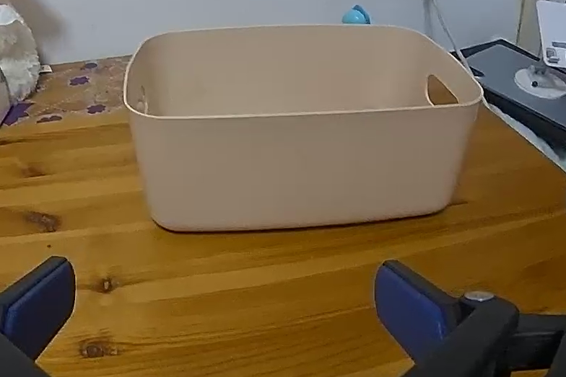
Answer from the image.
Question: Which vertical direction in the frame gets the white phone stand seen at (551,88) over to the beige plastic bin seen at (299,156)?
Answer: down

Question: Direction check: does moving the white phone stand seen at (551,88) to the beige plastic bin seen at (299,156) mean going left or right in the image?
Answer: left

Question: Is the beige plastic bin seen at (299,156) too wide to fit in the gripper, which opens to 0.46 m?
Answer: no

